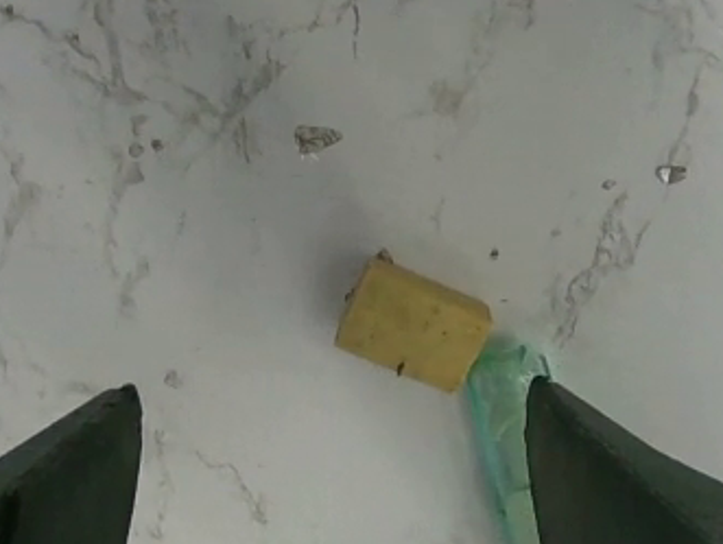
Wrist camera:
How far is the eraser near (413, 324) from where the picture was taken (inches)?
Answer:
8.0 in
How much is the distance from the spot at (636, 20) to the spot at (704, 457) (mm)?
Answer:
113 mm
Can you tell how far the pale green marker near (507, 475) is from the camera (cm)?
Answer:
21.5 cm
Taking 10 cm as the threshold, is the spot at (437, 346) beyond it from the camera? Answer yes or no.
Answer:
yes
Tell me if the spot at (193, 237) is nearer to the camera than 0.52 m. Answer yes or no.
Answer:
yes
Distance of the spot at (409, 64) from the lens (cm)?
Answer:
19.6 cm
